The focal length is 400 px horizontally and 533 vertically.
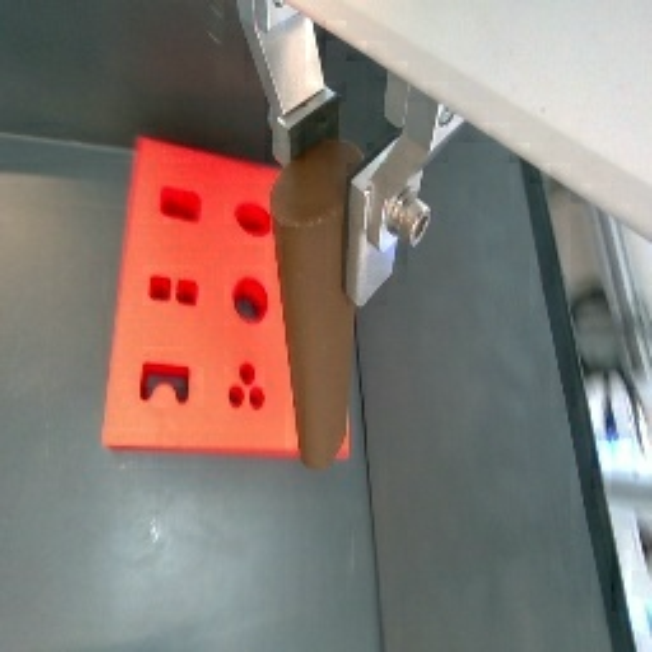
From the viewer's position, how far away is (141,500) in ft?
1.243

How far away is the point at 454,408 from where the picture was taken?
42.1 cm

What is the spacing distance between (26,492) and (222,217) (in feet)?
0.853

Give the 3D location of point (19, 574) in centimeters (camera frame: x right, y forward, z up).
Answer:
(-25.6, 33.6, -15.9)

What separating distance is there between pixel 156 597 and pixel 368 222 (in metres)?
0.367

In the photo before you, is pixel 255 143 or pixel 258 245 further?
pixel 255 143

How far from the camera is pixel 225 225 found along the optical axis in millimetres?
411

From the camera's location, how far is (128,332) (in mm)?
358

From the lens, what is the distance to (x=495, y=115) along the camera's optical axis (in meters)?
0.073

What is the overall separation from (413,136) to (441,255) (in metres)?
0.363

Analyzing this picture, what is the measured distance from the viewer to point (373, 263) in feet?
0.434

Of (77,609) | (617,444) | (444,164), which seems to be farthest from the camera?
(617,444)

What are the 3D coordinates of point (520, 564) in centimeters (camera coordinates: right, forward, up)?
(19.1, 37.3, -16.9)

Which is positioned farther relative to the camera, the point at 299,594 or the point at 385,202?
the point at 299,594

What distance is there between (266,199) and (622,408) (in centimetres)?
55.2

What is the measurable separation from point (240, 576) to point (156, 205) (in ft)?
0.952

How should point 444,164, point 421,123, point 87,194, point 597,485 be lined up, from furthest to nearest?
1. point 444,164
2. point 87,194
3. point 597,485
4. point 421,123

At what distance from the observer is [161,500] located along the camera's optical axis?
0.385m

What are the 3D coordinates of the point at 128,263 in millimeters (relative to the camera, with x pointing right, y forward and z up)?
(-178, 370, 44)

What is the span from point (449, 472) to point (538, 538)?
0.295ft

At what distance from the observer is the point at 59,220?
1.321ft

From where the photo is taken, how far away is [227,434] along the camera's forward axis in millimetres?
370

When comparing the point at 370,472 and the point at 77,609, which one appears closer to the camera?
the point at 77,609
